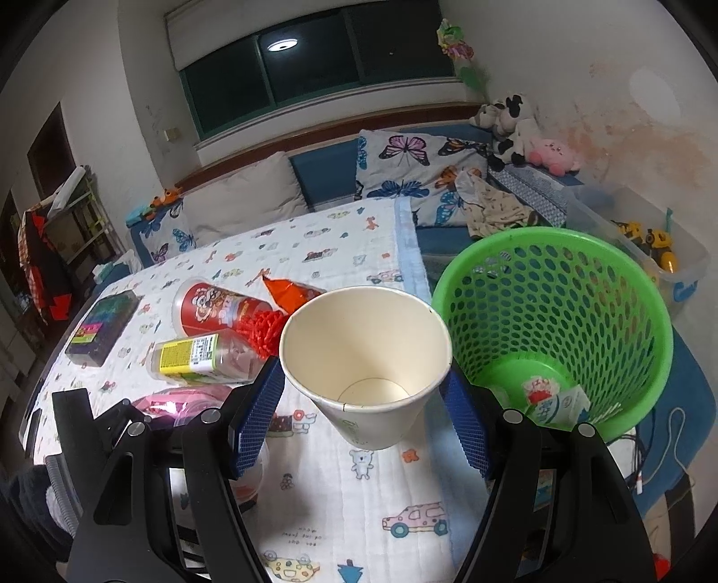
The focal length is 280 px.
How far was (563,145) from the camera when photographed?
768 millimetres

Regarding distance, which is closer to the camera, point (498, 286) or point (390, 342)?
point (390, 342)

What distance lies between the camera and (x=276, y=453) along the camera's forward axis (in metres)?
0.206

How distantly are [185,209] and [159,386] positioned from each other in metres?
1.200

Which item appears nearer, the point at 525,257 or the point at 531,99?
the point at 525,257

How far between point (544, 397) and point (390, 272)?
297 mm

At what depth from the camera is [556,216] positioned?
72.4cm

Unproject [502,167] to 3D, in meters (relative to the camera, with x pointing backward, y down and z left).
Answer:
(-1.035, -0.544, -0.629)

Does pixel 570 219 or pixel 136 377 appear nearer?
pixel 136 377

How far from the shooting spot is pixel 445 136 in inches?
42.83

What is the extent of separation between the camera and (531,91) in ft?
2.736

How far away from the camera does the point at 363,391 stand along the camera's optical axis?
5.94 inches

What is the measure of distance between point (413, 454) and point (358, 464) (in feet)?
0.143

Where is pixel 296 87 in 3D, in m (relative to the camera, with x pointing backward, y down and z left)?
(-1.605, -1.495, 0.483)

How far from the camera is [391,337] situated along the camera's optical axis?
0.474ft

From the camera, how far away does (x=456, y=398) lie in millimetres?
97

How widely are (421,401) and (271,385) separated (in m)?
0.059

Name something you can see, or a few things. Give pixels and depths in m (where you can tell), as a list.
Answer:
- white paper cup (366,363): 0.154 m
- dark box (103,323)
- green mesh basket (557,323)
